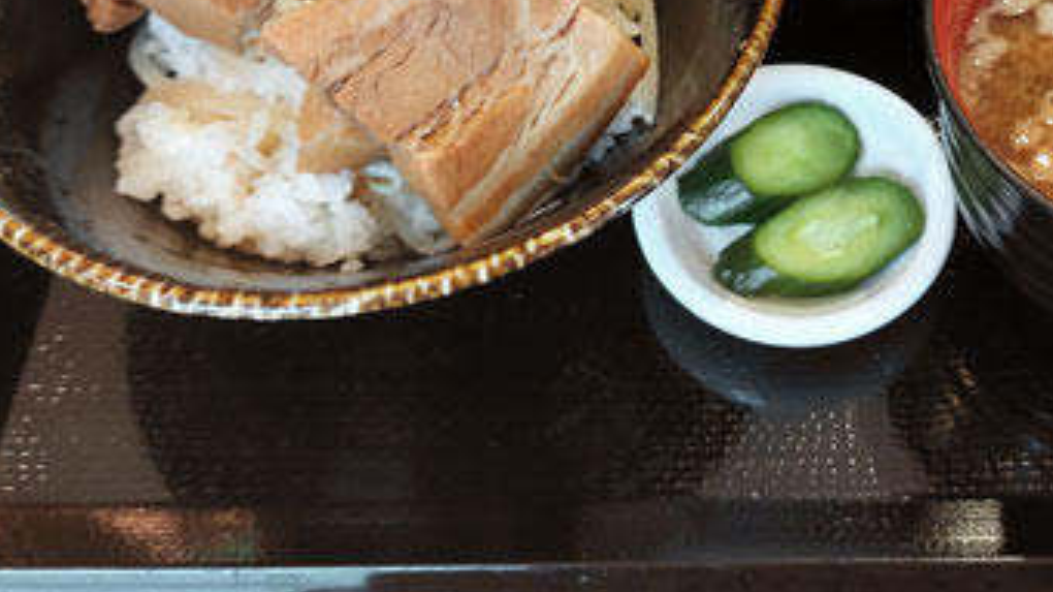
the braised pork belly cube at (469, 75) distance to camera	15.0 inches
